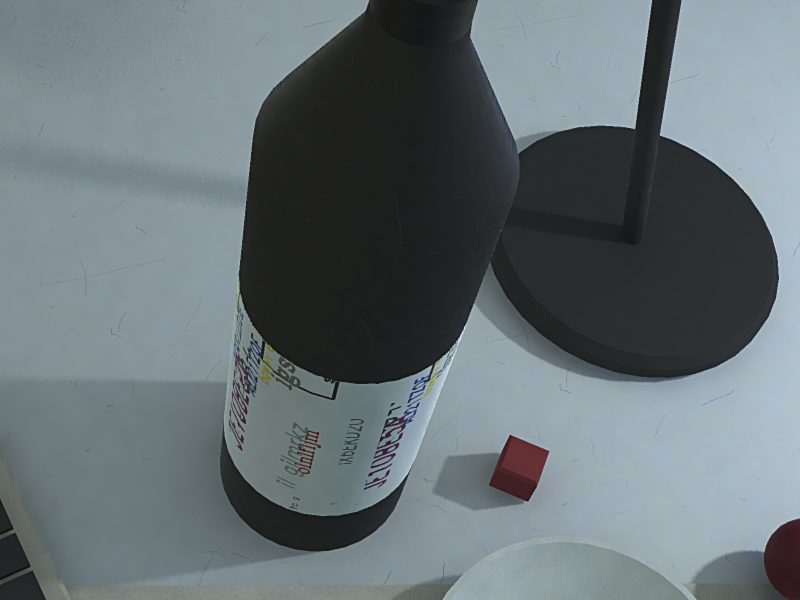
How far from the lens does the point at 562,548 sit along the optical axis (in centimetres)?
58.1

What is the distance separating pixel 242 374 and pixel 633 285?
0.848 ft

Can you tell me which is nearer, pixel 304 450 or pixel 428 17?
pixel 428 17

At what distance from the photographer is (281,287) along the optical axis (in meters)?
0.430

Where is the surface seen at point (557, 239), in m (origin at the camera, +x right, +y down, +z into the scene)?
(0.084, -0.032, 0.687)

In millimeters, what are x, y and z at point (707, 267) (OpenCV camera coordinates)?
(165, -17, 693)

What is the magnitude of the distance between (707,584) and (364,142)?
0.330m

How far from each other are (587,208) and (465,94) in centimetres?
33.4

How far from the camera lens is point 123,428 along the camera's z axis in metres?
0.605

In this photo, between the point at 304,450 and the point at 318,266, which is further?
the point at 304,450

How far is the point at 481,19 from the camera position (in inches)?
31.34

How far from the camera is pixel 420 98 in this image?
14.63 inches

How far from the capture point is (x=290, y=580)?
57.8 cm

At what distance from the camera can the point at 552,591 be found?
1.909 feet

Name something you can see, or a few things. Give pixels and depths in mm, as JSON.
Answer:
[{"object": "cube", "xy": [519, 468], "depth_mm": 604}]

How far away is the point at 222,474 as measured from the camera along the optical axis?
0.594 meters

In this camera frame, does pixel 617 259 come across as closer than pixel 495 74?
Yes

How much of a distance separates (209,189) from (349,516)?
21.7cm
